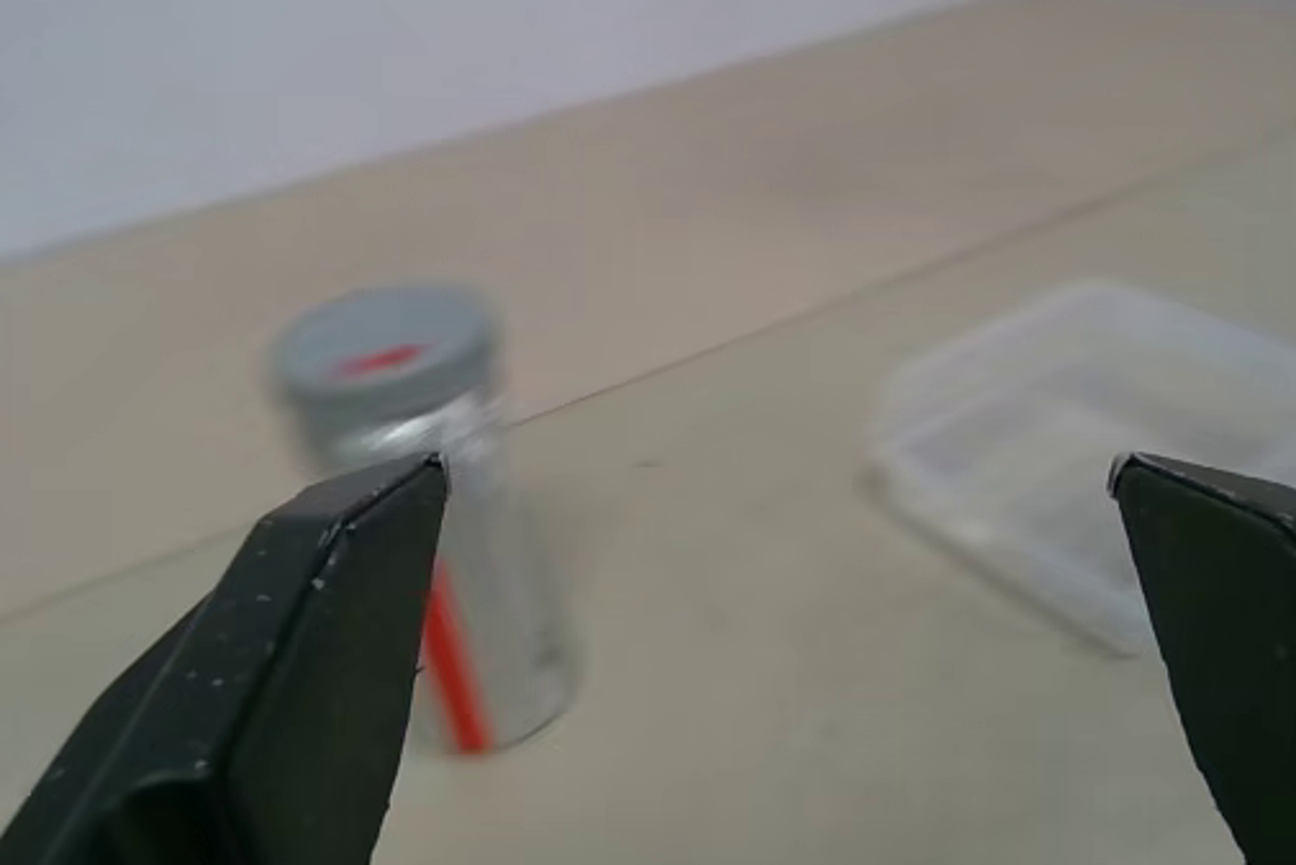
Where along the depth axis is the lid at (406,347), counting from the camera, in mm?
roughly 213 millimetres
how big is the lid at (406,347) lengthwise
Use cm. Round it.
roughly 5 centimetres
